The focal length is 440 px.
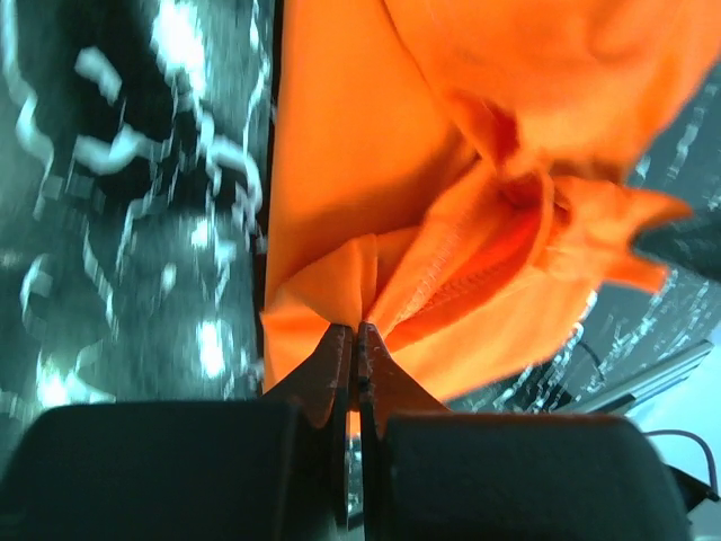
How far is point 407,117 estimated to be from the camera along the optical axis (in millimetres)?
160

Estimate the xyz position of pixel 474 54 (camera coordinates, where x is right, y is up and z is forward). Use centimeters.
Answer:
(3.6, 7.0, 13.8)

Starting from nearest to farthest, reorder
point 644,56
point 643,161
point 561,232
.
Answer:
point 644,56, point 561,232, point 643,161

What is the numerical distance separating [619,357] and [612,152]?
1.074 feet

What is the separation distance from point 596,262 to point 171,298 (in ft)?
0.67

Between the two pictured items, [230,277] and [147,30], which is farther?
[230,277]

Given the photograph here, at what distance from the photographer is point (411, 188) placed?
17.9cm

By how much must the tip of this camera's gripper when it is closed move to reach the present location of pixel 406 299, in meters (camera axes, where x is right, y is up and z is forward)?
(0.020, 0.009, 0.029)

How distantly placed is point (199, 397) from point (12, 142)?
0.13 meters

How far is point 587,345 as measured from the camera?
1.324 ft

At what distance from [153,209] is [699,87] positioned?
0.30 meters

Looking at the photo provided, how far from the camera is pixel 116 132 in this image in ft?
0.40

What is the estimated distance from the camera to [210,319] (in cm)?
17.6

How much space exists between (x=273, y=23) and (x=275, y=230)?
0.07 meters

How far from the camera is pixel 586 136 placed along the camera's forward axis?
0.15 meters

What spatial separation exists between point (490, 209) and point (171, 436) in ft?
0.60

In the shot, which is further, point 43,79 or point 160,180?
point 160,180

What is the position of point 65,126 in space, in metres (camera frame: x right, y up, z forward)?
(-0.079, 0.039, 0.116)

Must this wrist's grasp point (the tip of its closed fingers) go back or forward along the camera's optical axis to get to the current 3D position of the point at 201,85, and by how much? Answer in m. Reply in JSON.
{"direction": "back", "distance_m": 0.023}

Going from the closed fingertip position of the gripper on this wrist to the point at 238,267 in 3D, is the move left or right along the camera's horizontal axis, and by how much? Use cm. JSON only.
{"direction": "left", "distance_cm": 4.6}

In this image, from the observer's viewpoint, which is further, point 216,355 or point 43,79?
point 216,355

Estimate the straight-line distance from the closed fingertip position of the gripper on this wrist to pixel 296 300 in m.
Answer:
0.03

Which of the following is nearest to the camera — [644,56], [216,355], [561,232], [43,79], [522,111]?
[43,79]

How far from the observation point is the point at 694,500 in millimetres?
460

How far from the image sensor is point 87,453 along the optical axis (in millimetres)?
31

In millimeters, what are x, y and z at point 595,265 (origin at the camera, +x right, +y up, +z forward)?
(123, 5, 229)

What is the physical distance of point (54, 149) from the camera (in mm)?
118
